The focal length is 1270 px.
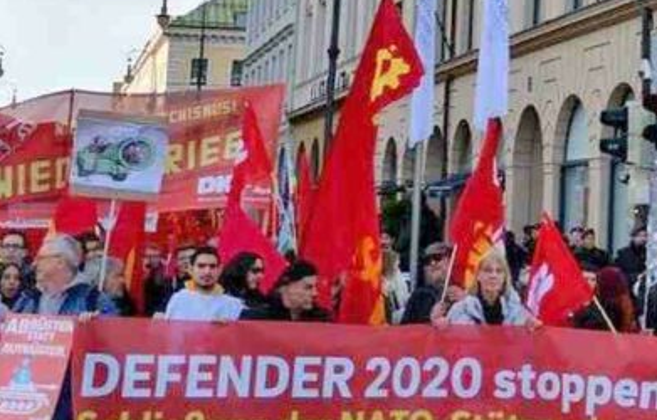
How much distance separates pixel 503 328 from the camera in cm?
800

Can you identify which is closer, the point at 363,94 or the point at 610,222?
the point at 363,94

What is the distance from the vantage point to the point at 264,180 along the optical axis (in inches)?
462

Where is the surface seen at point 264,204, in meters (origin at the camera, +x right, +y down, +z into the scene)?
(-0.60, -0.05, 11.99)

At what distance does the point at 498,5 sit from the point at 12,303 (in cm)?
685

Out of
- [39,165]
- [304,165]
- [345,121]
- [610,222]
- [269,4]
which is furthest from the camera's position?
[269,4]

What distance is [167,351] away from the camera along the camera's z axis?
7537 mm

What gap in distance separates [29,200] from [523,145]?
18461 mm

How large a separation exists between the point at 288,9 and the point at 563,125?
106 ft

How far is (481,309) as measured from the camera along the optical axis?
26.6 feet

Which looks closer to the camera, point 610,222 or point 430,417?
point 430,417

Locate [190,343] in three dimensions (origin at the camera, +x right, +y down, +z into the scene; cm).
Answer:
(-83, 80, 759)

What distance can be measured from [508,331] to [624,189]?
58.0ft

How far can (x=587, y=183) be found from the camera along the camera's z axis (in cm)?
2642

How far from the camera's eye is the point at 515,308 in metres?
8.20

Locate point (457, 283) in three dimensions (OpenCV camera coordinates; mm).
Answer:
(977, 551, 9510)

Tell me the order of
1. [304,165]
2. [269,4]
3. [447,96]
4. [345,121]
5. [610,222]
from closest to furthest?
[345,121]
[304,165]
[610,222]
[447,96]
[269,4]

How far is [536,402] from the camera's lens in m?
7.96

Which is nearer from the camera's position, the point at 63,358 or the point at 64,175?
the point at 63,358

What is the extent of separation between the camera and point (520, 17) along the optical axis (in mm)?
30381

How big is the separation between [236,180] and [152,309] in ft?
6.05

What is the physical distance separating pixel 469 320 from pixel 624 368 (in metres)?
1.03

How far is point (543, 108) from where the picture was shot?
28.3 meters
